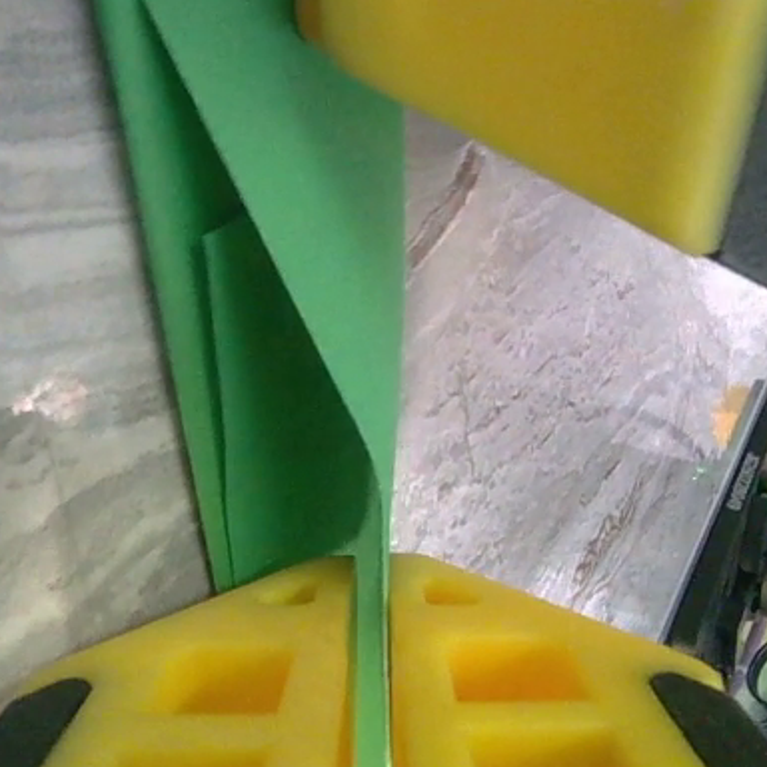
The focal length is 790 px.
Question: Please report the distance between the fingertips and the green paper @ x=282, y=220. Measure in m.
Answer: 0.046

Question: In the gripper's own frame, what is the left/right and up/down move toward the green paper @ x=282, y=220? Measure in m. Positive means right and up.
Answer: (-0.008, 0.045)

